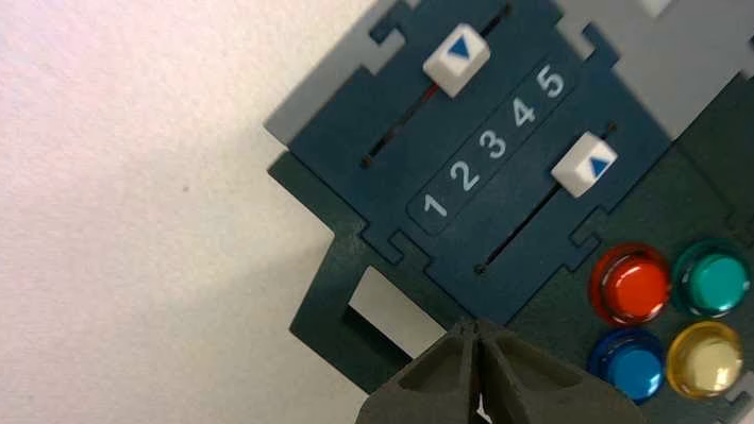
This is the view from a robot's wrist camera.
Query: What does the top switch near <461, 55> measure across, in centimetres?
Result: Approx. 1.4 centimetres.
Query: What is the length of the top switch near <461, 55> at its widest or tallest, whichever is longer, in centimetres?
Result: Approx. 2.0 centimetres.
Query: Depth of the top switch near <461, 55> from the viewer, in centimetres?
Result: Approx. 14.3 centimetres.
